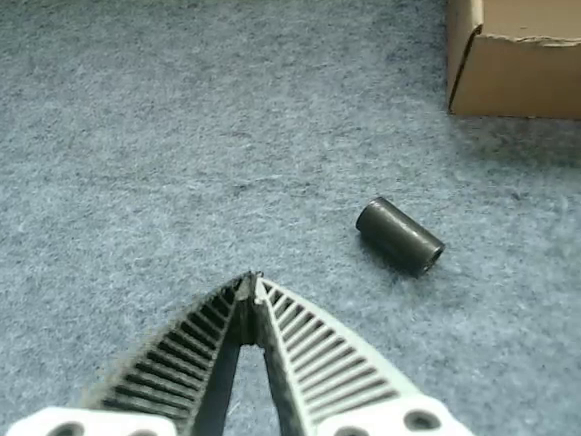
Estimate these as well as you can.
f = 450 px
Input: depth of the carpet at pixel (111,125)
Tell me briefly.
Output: Looks like 255 mm.
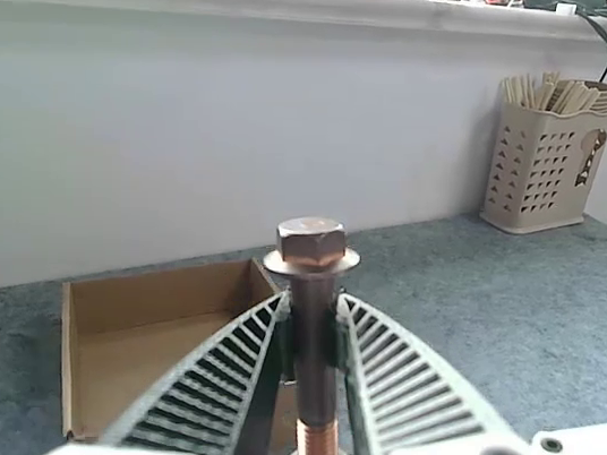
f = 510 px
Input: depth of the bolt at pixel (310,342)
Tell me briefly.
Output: Looks like 115 mm.
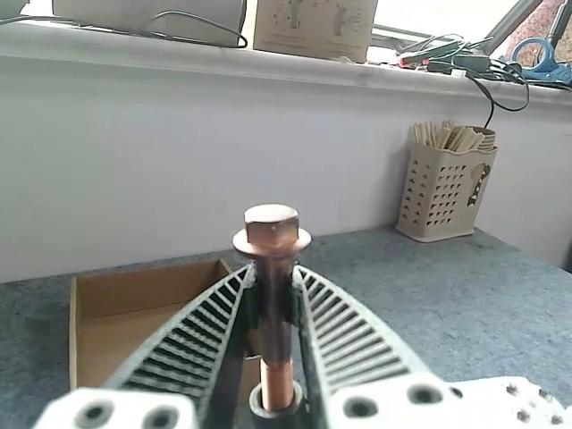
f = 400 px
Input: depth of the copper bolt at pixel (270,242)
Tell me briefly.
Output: Looks like 117 mm.
